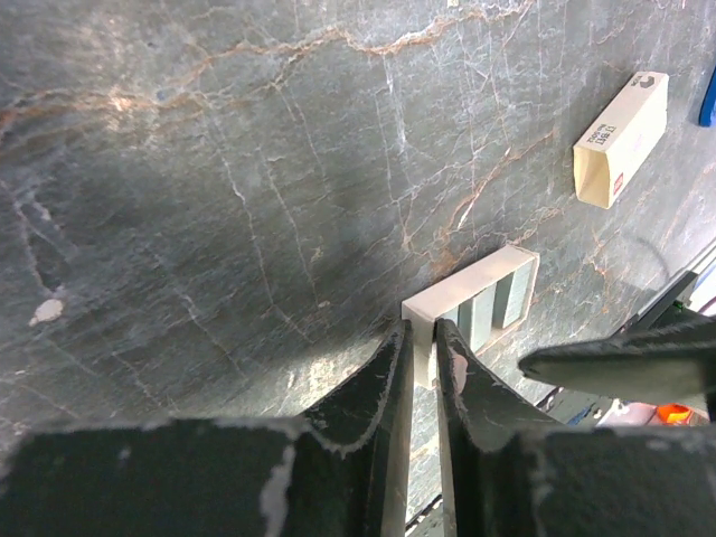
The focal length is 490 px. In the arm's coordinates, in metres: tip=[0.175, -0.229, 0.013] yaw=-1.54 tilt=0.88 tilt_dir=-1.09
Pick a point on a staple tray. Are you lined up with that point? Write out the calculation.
Staple tray: at (474, 293)
Where the gripper would land if it went straight down: (403, 319)
Offset right in the image: about 0.019 m
Offset up in the image: about 0.006 m
Image right, in the arm's axes = (cos(yaw), sin(yaw)) = (cos(-1.54), sin(-1.54)) = (0.031, -1.000)
Image up, in the arm's axes = (-sin(yaw), cos(yaw)) = (1.000, 0.031)
Move = offset right * image right + offset up * image up = 0.019 * (0.031, -1.000) + 0.006 * (1.000, 0.031) = (0.007, -0.019) m
Goal = tip + move = (0.175, -0.229) + (0.007, -0.019) = (0.182, -0.248) m
Distance to move = sqrt(0.007^2 + (-0.019)^2) = 0.02025 m
Lined up (within 0.02 m)? 0.02025 >= 0.02, so no
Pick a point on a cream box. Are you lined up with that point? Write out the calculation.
Cream box: at (618, 141)
Where the gripper would land if it went straight down: (403, 319)
Offset right in the image: about 0.104 m
Offset up in the image: about 0.038 m
Image right, in the arm's axes = (cos(yaw), sin(yaw)) = (cos(-1.54), sin(-1.54)) = (0.031, -1.000)
Image up, in the arm's axes = (-sin(yaw), cos(yaw)) = (1.000, 0.031)
Move = offset right * image right + offset up * image up = 0.104 * (0.031, -1.000) + 0.038 * (1.000, 0.031) = (0.041, -0.103) m
Goal = tip + move = (0.175, -0.229) + (0.041, -0.103) = (0.216, -0.332) m
Distance to move = sqrt(0.041^2 + (-0.103)^2) = 0.111 m
Lined up (within 0.02 m)? 0.111 >= 0.02, so no
